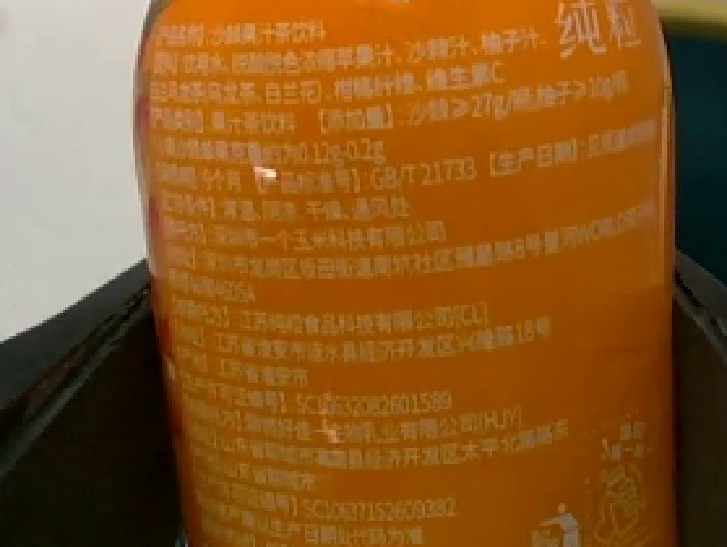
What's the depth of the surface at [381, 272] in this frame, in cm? ~10.0 cm
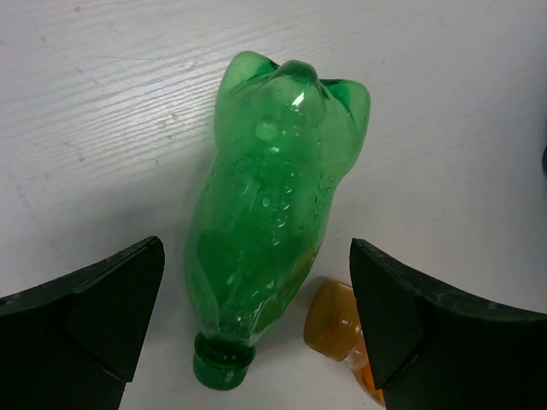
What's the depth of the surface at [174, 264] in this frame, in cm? ~17.8 cm
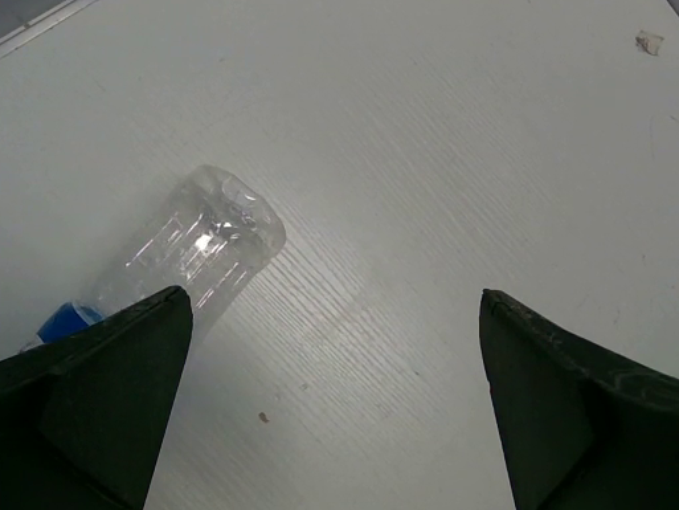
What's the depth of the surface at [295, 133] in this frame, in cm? ~33.4 cm
